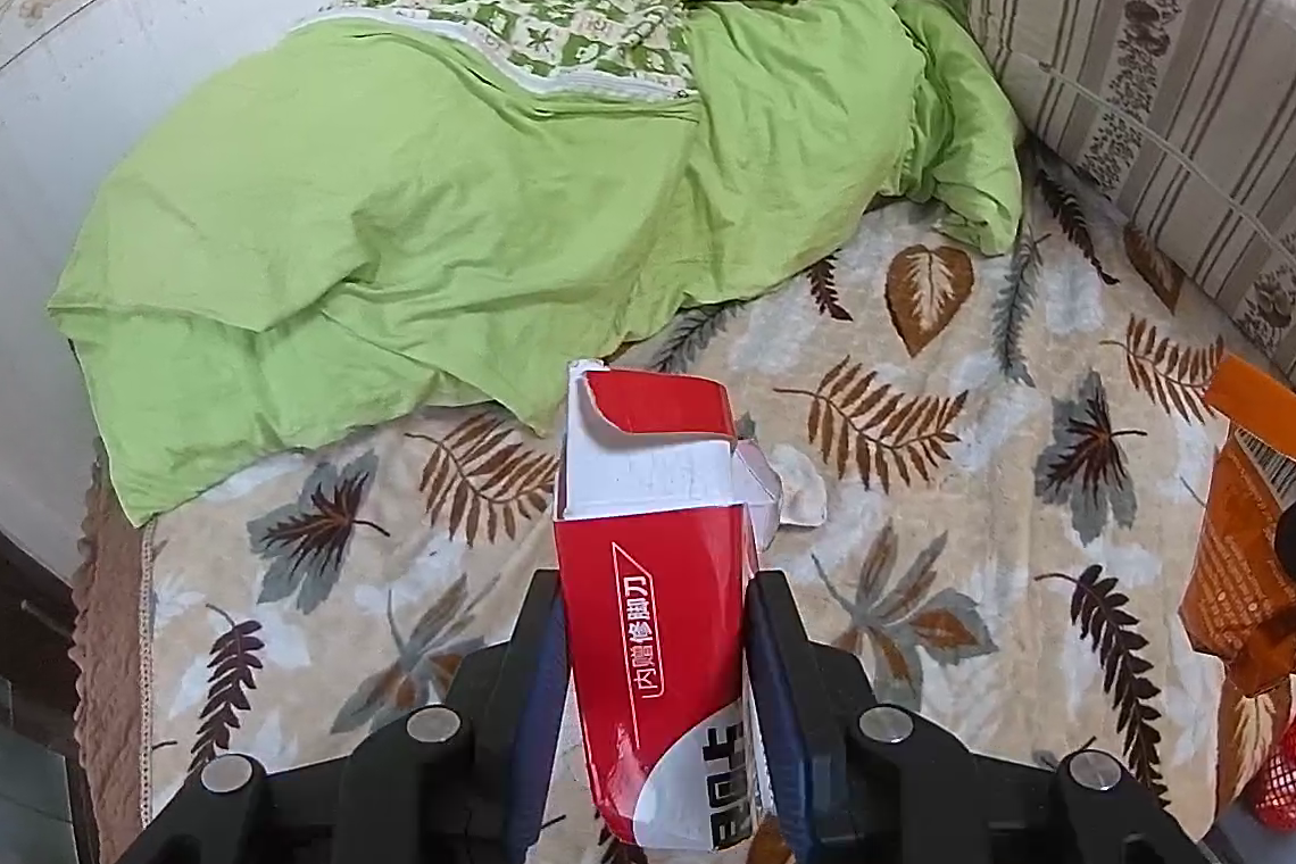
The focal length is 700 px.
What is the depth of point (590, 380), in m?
0.114
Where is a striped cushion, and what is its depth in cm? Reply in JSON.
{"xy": [1096, 50], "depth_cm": 56.9}
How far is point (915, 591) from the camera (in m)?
0.495
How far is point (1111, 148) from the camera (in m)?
0.633
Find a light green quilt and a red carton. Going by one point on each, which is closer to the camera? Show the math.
Light green quilt: pixel (389, 215), depth ≈ 52.8 cm
Red carton: pixel (666, 507), depth ≈ 11.1 cm
Comparison: 11.1 < 52.8
Answer: red carton
